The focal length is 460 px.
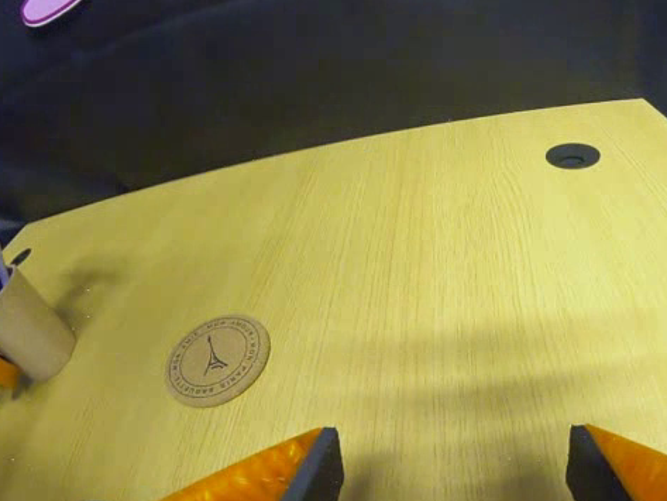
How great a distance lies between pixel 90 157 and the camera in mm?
596

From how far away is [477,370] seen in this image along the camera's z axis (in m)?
0.24

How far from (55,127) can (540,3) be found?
645 millimetres

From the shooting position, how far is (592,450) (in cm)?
10.8

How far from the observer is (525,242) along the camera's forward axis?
0.31 meters

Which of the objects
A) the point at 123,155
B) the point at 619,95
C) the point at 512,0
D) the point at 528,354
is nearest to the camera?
the point at 528,354

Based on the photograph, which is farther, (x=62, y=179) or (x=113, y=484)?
(x=62, y=179)

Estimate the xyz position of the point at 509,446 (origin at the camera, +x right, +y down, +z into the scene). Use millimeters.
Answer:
(82, 112, 195)

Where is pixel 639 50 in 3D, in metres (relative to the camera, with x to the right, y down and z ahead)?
(0.319, -0.252, 0.365)

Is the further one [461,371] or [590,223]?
[590,223]

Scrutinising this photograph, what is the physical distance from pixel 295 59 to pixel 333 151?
0.13m

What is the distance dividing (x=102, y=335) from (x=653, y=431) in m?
0.44

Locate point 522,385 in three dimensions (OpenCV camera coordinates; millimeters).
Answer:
(98, 84, 220)

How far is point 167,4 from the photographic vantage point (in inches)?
15.79

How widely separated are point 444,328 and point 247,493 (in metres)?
0.19

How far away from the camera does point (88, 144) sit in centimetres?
57.6

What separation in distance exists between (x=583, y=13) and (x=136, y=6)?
1.576 feet

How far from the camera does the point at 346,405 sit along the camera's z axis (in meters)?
0.25

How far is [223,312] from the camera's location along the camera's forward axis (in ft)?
1.18

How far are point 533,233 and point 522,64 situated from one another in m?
0.24

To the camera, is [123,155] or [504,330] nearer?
[504,330]

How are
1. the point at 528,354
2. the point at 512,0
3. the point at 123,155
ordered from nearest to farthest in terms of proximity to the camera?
the point at 528,354 → the point at 512,0 → the point at 123,155

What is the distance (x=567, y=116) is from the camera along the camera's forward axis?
1.415 feet
